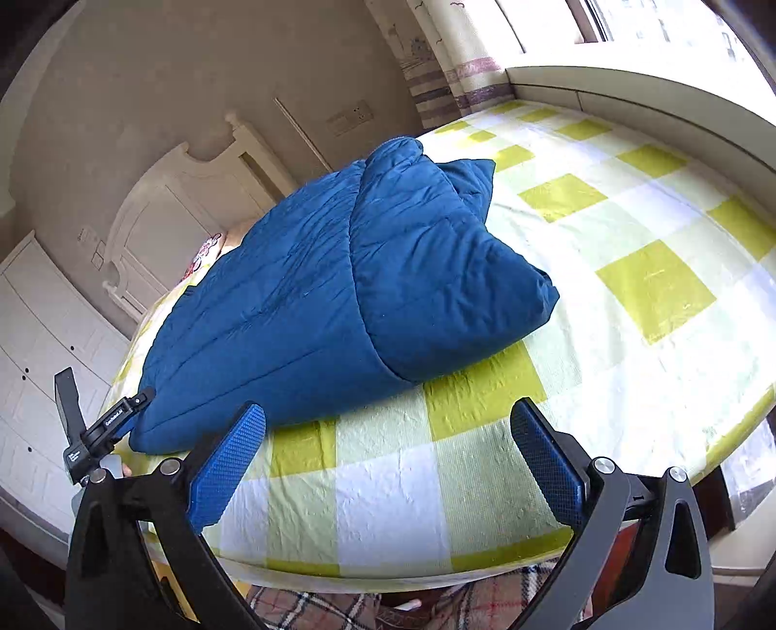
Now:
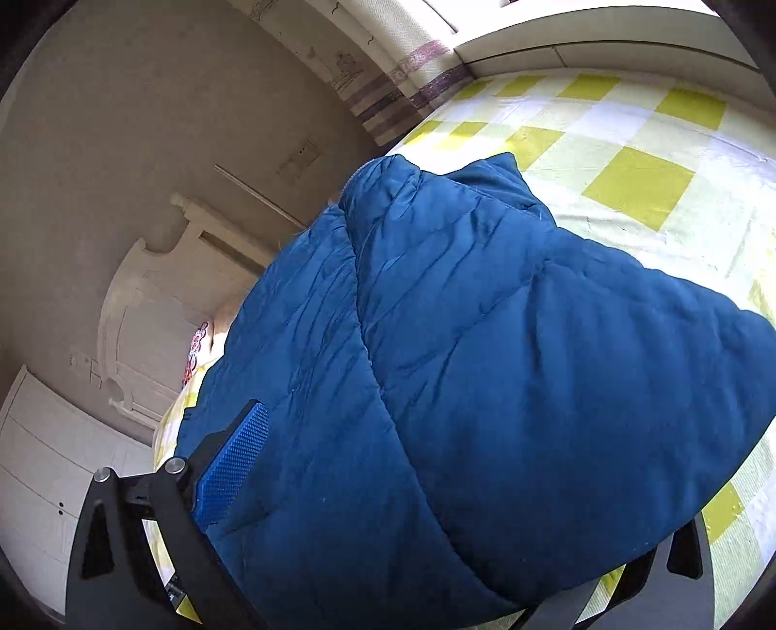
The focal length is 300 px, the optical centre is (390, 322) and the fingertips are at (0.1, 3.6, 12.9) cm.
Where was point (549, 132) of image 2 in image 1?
[528, 153]
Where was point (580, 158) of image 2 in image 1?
[534, 173]
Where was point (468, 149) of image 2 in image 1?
[471, 149]
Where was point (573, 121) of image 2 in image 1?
[548, 150]
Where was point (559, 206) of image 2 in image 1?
[498, 198]
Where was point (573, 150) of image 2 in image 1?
[532, 168]
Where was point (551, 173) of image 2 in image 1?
[509, 178]
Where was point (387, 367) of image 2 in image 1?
[356, 245]
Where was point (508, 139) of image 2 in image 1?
[500, 150]
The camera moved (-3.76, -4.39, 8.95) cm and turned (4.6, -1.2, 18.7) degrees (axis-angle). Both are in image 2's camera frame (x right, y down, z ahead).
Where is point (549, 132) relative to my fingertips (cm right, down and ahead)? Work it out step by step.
Same point in image 1: (528, 153)
Lens distortion: too large to triangulate
Estimated depth ≈ 18.0 cm
Right of the camera ≈ 12.7 cm
Down from the camera ≈ -15.2 cm
Offset = (right, down, depth) − fingertips = (12.7, -15.2, 18.0) − (0.1, 3.6, 12.9) = (12.6, -18.8, 5.1) cm
Between the fingers? no
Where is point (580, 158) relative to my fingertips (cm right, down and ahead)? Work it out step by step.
Same point in image 1: (534, 173)
Lens distortion: too large to triangulate
Estimated depth ≈ 14.8 cm
Right of the camera ≈ 12.7 cm
Down from the camera ≈ -10.9 cm
Offset = (right, down, depth) − fingertips = (12.7, -10.9, 14.8) − (0.1, 3.6, 12.9) = (12.6, -14.5, 1.9) cm
Between the fingers? no
